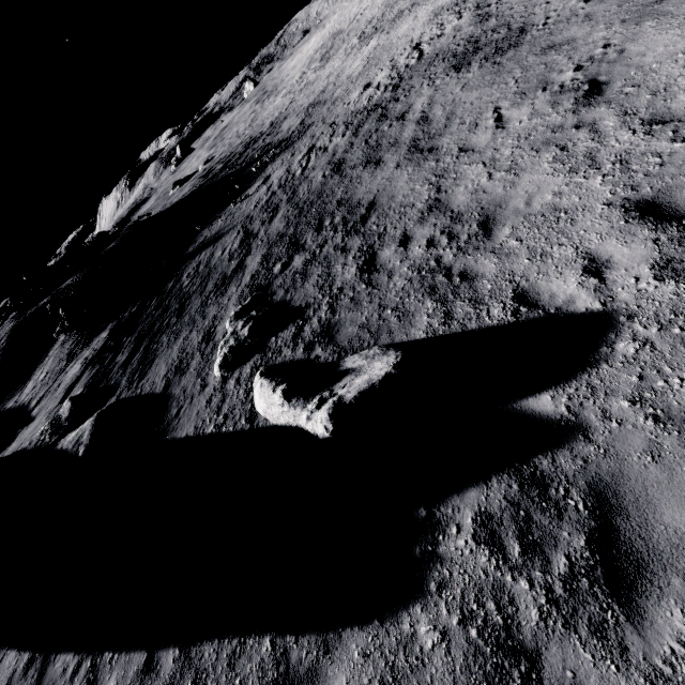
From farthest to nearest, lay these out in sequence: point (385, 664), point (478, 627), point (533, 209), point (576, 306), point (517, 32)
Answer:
point (517, 32)
point (533, 209)
point (576, 306)
point (385, 664)
point (478, 627)

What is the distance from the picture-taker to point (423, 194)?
29.8 feet

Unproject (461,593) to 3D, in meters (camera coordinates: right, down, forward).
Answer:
(1.31, 2.75, 3.75)

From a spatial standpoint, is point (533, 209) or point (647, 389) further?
point (533, 209)

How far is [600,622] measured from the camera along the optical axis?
310cm

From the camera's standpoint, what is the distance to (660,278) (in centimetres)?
452

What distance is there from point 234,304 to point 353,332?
18.7 ft

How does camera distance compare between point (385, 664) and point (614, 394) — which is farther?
point (614, 394)

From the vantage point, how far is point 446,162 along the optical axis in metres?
9.35

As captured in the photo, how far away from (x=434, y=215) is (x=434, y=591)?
24.3ft

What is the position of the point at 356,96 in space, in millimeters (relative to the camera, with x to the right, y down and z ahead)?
(816, -13873, 19344)

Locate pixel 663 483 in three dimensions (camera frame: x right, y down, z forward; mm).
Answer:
(3175, 1394, 3393)

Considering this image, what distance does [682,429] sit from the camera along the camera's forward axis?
354cm

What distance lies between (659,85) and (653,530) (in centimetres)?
792

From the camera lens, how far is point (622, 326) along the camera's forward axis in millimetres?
4449

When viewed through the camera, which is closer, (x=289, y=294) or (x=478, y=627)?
(x=478, y=627)

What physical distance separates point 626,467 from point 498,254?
4.07 meters

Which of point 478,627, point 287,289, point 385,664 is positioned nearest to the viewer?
point 478,627

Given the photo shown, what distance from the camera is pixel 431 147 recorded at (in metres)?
10.3

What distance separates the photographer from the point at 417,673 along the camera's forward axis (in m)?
3.56

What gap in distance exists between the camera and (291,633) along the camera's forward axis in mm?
4457

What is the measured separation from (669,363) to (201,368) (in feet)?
32.5

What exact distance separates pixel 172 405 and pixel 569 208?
33.8ft
